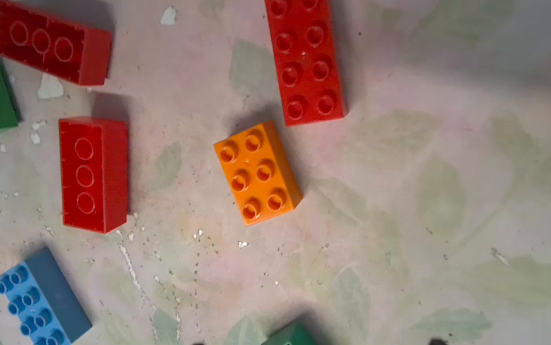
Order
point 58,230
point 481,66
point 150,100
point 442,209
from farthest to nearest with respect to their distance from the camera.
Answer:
point 58,230
point 150,100
point 442,209
point 481,66

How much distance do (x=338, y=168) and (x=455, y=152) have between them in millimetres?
65

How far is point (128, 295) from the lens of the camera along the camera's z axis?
0.28m

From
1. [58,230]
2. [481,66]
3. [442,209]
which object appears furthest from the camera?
[58,230]

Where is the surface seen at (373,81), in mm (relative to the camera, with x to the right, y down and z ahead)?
(55, -47, 200)

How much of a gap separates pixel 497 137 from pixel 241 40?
0.15 m

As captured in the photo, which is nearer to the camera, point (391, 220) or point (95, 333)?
point (391, 220)

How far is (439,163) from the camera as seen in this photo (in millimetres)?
198

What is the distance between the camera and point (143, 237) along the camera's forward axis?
0.27 m

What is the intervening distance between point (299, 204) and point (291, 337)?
0.07m

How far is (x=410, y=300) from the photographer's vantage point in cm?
21.9

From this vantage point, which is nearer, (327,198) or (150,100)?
(327,198)

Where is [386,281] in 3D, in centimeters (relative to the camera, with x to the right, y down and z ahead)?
(6.8, 6.0, 22.1)

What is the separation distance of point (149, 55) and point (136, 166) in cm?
6.9

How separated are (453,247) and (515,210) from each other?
0.04 metres

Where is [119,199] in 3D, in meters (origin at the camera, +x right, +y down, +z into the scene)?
(-0.100, 0.015, 0.252)

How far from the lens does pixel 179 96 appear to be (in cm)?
23.7

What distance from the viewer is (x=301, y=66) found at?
191 millimetres

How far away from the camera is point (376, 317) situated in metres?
0.23

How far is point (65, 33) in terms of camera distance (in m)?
0.23

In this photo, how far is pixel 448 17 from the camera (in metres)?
0.18

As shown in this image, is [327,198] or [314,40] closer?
[314,40]

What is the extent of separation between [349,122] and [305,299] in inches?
4.28
